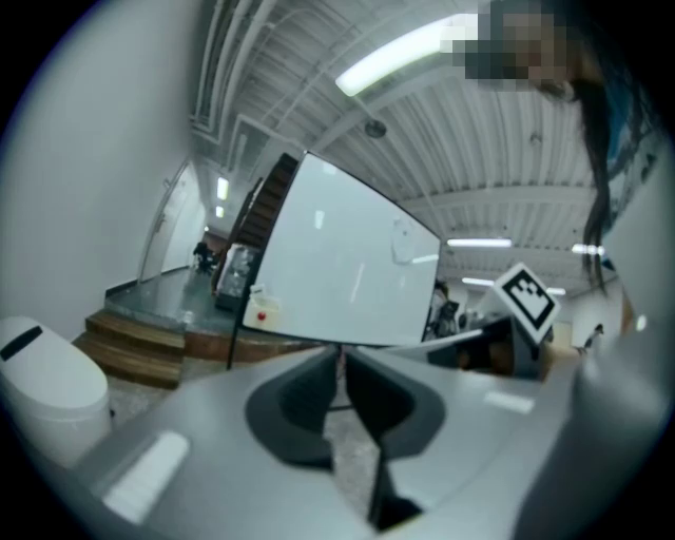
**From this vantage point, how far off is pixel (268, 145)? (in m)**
1.81

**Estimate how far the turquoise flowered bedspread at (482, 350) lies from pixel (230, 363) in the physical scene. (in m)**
Not in this picture

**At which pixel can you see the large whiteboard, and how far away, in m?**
(338, 274), 0.78 metres

